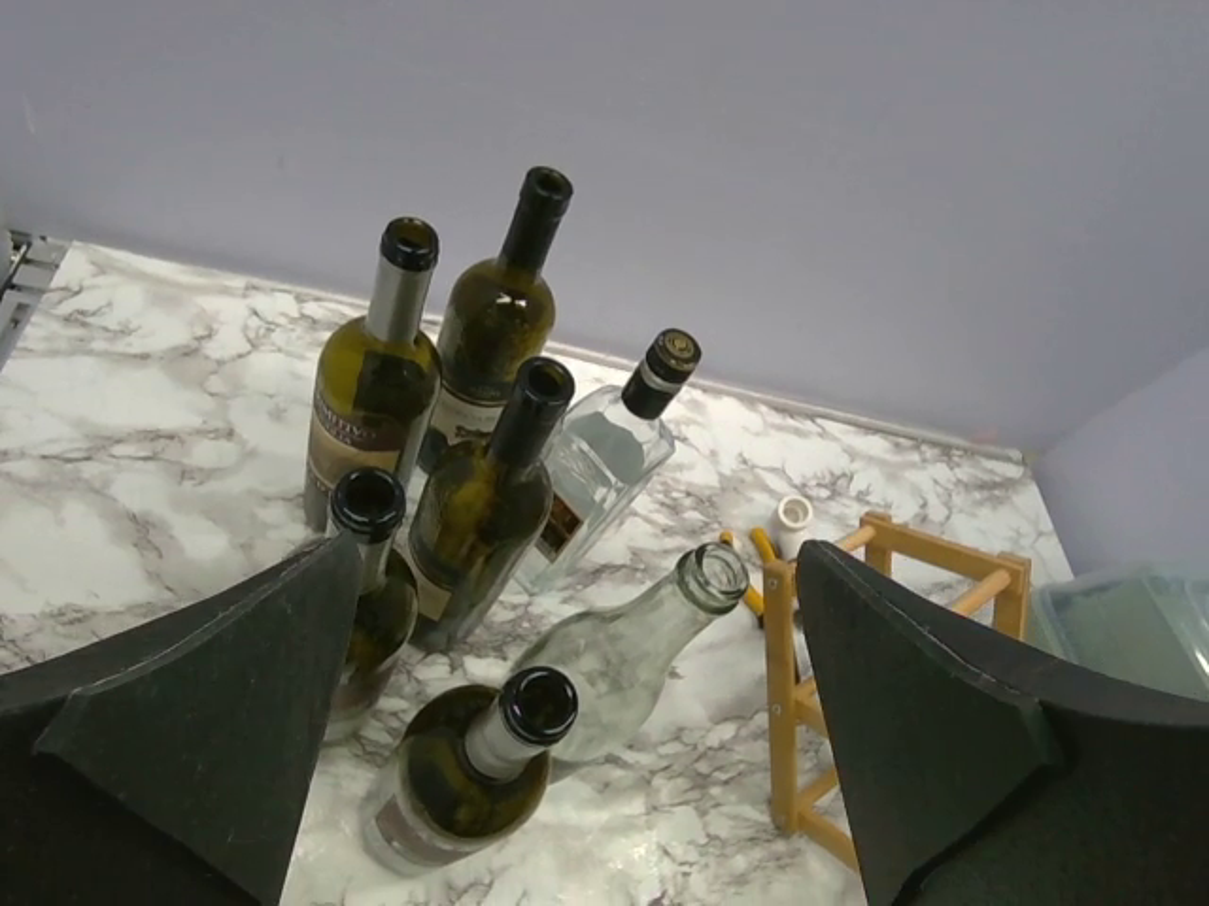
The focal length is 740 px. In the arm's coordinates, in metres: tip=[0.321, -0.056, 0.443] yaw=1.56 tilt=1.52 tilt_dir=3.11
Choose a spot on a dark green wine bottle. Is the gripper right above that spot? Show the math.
Dark green wine bottle: at (463, 778)
Going straight down, the gripper lands at: (348, 862)
Gap right in the image ≈ 0.027 m
Gap up in the image ≈ 0.009 m
Image right, in the arm's axes = (cos(yaw), sin(yaw)) = (cos(1.56), sin(1.56)) = (0.011, 1.000)
Image up, in the arm's axes = (-sin(yaw), cos(yaw)) = (-1.000, 0.011)
Move = gap right * image right + gap up * image up = 0.027 * (0.011, 1.000) + 0.009 * (-1.000, 0.011) = (-0.009, 0.027) m
Target = tip + move = (0.321, -0.056) + (-0.009, 0.027) = (0.312, -0.029) m
Length of the move = sqrt((-0.009)^2 + 0.027^2) = 0.028 m
Lined up (within 0.02 m)? 0.028 >= 0.02, so no
